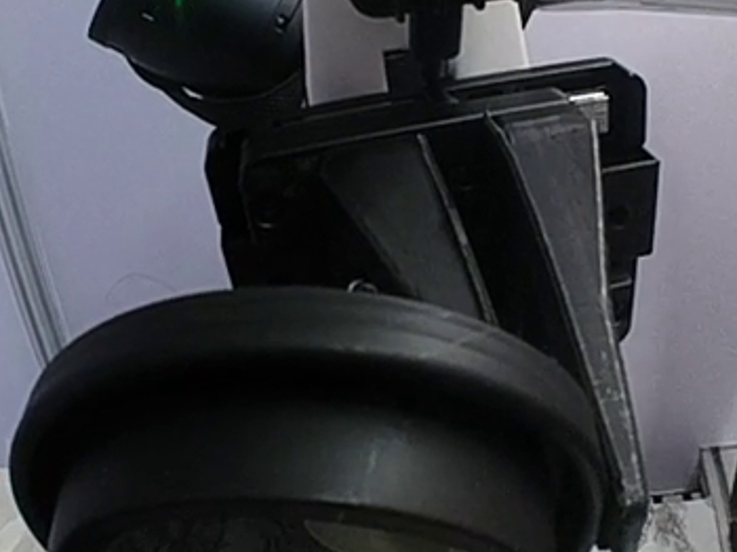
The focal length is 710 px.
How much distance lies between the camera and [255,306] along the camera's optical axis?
75 mm

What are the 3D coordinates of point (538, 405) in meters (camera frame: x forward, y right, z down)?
(0.078, 0.019, 0.015)

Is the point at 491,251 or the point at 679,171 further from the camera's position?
the point at 679,171

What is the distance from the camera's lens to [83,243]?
0.774 m

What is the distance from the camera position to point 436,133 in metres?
0.133

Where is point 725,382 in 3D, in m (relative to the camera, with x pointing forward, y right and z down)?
(0.626, 0.345, 0.104)

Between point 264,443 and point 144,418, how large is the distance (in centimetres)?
1.6

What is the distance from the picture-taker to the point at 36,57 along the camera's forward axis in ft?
2.311

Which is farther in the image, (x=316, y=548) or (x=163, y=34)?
(x=163, y=34)

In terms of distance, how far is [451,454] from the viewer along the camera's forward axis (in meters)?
0.075

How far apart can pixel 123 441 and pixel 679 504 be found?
2.034ft

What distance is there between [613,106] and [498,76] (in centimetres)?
3.0

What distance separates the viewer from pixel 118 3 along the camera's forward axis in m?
0.184

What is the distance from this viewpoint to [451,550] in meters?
0.074

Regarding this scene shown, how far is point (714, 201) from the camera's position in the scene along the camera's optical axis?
0.573 meters

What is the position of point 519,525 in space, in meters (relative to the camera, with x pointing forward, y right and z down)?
(0.076, 0.017, 0.028)

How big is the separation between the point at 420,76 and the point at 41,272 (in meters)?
0.773

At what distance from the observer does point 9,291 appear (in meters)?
0.776

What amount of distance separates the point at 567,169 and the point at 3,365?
0.790 meters

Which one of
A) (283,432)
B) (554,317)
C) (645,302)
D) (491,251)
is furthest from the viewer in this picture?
(645,302)

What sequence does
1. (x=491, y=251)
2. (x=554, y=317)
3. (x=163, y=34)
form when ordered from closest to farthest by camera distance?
(x=554, y=317) < (x=491, y=251) < (x=163, y=34)

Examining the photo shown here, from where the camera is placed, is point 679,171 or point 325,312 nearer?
point 325,312
